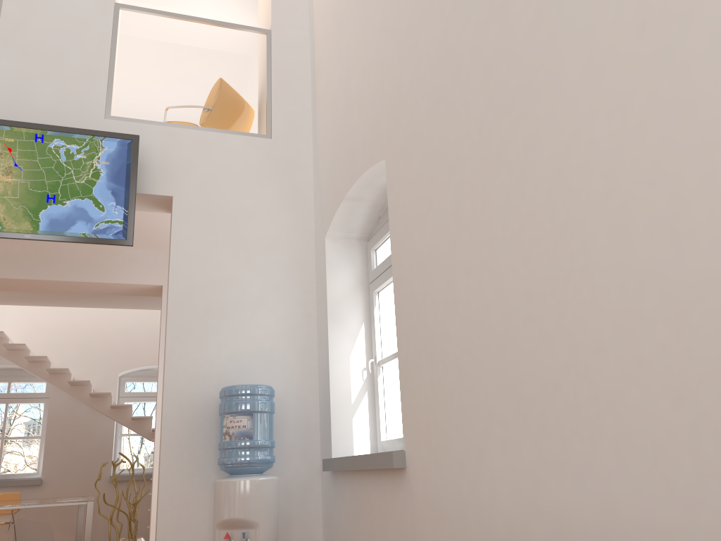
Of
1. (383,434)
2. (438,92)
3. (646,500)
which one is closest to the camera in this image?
(646,500)

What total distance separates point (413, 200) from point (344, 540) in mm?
2226

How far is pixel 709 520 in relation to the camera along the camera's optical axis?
1.43 m

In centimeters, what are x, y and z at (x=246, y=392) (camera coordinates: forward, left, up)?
(411, 75, -80)

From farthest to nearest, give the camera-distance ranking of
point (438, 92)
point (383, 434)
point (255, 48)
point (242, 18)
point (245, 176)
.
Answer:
1. point (242, 18)
2. point (255, 48)
3. point (245, 176)
4. point (383, 434)
5. point (438, 92)

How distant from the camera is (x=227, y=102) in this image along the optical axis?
5235 mm

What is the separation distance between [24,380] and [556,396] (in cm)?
1022

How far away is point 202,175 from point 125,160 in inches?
23.8

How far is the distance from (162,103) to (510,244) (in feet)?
12.2

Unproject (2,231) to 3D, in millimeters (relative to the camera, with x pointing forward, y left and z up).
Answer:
(4280, 2454, 268)

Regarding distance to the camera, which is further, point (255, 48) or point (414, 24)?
point (255, 48)

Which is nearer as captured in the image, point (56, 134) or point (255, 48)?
point (56, 134)

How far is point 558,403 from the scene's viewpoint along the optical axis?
6.47 ft

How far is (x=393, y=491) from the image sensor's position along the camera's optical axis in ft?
10.5

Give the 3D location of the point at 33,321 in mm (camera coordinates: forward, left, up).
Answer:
(10106, 5293, -826)

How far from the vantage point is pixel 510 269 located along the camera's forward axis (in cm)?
228

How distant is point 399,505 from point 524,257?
62.5 inches

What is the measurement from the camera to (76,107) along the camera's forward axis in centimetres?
478

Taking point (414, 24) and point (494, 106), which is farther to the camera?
point (414, 24)

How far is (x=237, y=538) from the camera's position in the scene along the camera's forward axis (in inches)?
152

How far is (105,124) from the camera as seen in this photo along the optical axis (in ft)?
15.8

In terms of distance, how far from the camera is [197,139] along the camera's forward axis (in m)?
5.02

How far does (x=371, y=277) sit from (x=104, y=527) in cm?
739
